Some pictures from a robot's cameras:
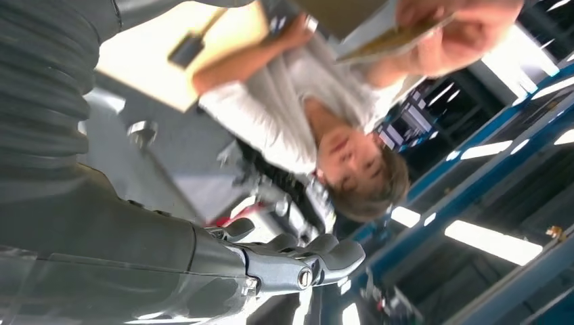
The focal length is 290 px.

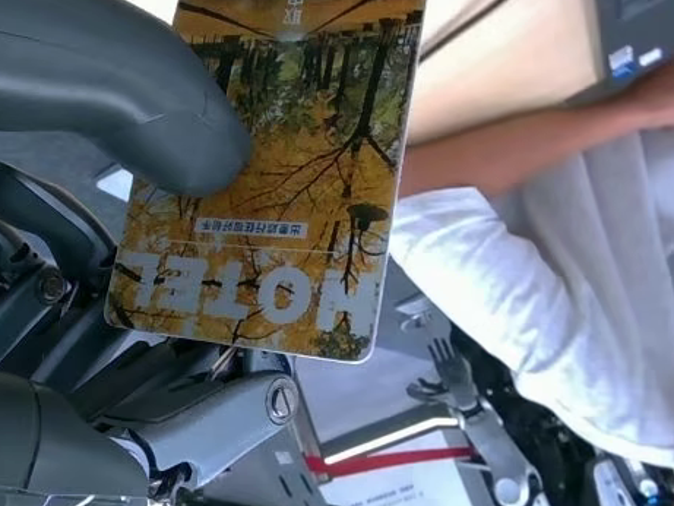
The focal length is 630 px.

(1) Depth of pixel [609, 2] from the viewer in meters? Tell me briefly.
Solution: About 0.48 meters from the camera.
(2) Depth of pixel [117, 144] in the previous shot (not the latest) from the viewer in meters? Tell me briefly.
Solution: 1.50 meters from the camera.
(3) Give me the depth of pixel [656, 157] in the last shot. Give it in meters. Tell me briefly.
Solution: Depth: 0.64 meters.
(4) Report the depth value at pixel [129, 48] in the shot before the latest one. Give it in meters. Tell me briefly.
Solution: It's 0.48 meters away.
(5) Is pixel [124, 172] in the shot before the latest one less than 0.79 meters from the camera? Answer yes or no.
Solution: no
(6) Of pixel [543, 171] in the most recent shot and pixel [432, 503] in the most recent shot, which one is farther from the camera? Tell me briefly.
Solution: It's pixel [432, 503] in the most recent shot.
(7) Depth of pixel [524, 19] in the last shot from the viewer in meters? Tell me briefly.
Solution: Estimated at 0.48 meters.
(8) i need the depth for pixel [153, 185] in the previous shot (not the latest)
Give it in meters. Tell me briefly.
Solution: Somewhere near 1.49 meters.
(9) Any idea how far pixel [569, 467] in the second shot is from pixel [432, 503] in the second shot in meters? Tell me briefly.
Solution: Around 4.02 meters.
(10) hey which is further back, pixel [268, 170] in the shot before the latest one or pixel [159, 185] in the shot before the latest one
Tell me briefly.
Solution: I think pixel [268, 170] in the shot before the latest one.
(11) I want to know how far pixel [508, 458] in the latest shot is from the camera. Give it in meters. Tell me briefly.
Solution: The depth is 1.78 meters.
